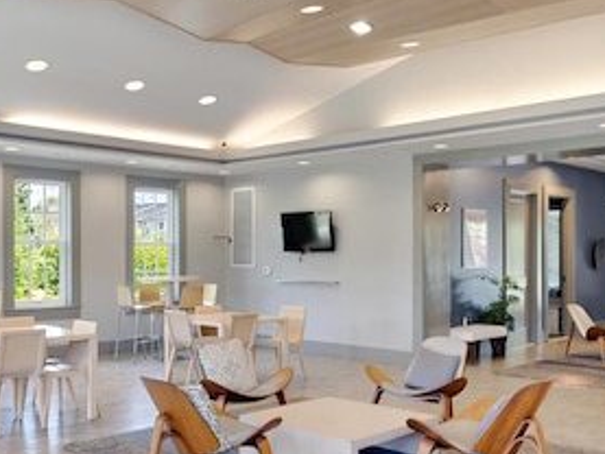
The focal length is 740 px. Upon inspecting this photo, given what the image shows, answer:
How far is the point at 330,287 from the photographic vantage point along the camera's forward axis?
393 inches

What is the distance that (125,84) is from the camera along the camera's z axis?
760 cm

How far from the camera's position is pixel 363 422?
4575mm

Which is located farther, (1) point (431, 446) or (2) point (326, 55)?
(2) point (326, 55)

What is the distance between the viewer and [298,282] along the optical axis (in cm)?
1035

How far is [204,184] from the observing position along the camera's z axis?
11.2 meters

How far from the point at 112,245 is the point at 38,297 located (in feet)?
4.10

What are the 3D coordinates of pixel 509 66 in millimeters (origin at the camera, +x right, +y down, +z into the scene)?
(2046, -1587, 7602)

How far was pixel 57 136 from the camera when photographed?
8175 mm

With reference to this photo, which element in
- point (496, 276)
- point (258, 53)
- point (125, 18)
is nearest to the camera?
point (125, 18)

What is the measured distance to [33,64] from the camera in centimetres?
676

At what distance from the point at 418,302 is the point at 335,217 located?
5.50ft

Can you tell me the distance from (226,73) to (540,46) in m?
3.14

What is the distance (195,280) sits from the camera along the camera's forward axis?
10119 mm

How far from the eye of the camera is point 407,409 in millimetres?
5725

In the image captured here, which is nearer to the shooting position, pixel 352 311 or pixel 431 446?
pixel 431 446

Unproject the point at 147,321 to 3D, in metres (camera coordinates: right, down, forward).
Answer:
(-2.24, 1.37, 10.35)

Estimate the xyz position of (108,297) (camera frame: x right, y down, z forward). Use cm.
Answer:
(-268, 98, 987)

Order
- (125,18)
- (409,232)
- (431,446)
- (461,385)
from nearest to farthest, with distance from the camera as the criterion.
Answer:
(431,446) < (461,385) < (125,18) < (409,232)

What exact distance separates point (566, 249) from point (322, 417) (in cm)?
864

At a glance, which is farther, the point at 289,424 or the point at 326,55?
the point at 326,55

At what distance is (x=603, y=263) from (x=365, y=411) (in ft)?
32.0

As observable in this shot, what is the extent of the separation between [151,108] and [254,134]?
1908mm
